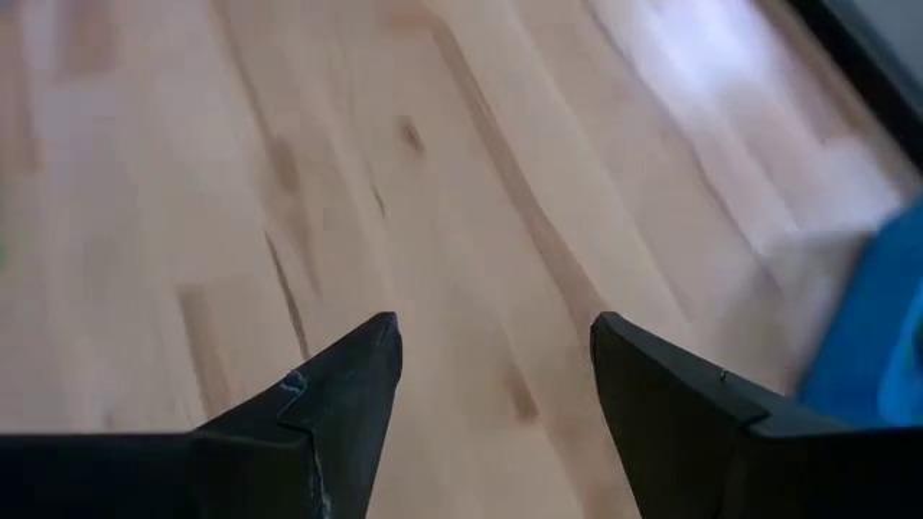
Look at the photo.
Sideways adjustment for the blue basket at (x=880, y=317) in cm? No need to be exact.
17 centimetres to the right
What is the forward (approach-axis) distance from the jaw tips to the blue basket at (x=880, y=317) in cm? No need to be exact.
8 centimetres
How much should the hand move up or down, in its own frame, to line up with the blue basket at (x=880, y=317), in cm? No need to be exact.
4 centimetres down
